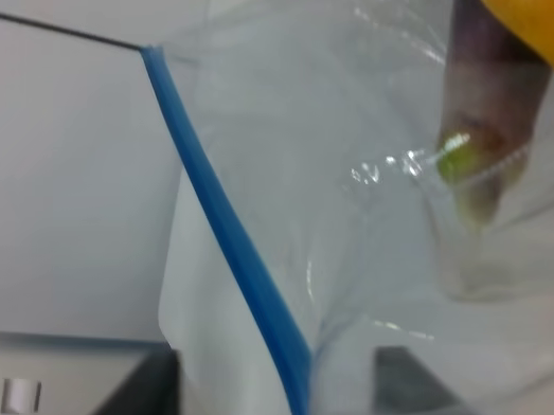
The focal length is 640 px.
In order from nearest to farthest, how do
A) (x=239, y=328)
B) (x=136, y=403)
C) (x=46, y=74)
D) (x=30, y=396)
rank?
(x=136, y=403) < (x=239, y=328) < (x=46, y=74) < (x=30, y=396)

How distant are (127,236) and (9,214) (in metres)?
0.150

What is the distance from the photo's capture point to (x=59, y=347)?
52.22 inches

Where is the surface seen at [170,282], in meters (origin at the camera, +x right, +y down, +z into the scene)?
(-0.131, 0.091, 0.772)

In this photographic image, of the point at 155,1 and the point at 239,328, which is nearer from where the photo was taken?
the point at 239,328

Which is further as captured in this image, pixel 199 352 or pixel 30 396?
pixel 30 396

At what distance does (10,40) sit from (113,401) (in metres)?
0.728

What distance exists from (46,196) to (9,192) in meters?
0.043

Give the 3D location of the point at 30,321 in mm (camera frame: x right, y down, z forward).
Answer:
(-331, 153, 845)

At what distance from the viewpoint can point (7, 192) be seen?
77.6 centimetres

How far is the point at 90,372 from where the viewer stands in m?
1.366

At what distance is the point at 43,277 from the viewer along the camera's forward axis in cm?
83.0

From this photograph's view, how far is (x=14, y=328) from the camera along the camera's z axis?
0.840m

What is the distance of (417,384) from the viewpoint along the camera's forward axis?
0.334 ft

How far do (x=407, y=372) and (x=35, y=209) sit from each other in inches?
29.94

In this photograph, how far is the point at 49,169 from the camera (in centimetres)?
78.5

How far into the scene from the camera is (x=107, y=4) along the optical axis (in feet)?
2.490

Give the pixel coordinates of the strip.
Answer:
[225,236]
